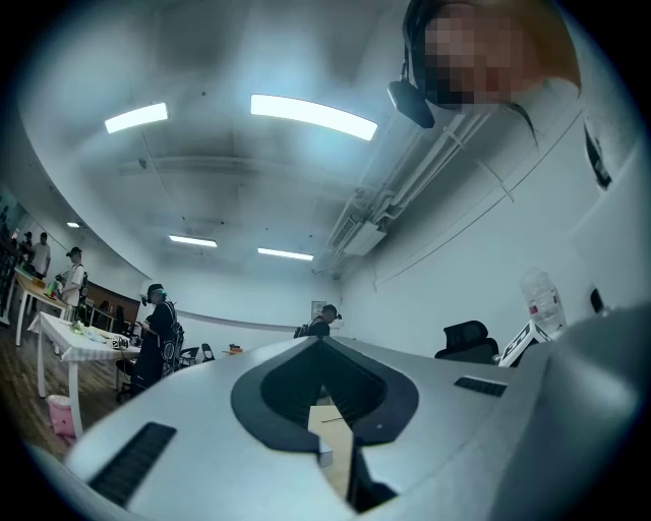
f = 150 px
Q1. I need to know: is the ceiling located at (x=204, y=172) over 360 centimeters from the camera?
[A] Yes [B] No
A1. B

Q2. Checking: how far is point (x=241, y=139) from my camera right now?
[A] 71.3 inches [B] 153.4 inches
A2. A

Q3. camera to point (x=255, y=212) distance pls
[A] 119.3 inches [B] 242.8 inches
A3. A

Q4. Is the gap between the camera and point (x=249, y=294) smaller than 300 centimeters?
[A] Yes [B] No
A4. B

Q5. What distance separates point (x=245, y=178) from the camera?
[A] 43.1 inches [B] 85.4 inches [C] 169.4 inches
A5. B

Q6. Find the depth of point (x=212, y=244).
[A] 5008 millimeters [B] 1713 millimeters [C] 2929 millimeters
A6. C

